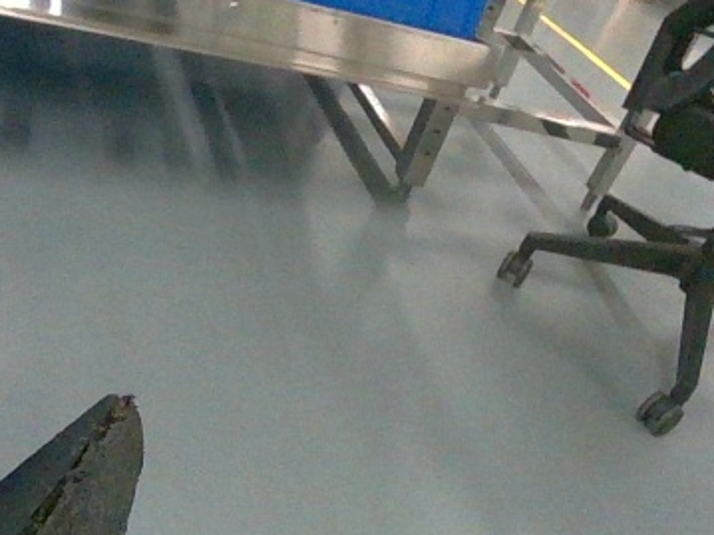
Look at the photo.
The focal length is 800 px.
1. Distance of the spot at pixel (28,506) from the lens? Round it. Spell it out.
Eight centimetres.
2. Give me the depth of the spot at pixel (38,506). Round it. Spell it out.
Eight centimetres.
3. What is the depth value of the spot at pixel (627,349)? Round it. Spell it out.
One hundred forty centimetres.
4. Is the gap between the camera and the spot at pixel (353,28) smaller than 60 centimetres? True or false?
False.
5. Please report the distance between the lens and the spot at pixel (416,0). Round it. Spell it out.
One hundred twenty-seven centimetres.
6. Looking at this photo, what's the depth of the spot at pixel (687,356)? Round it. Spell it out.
One hundred twenty-eight centimetres.
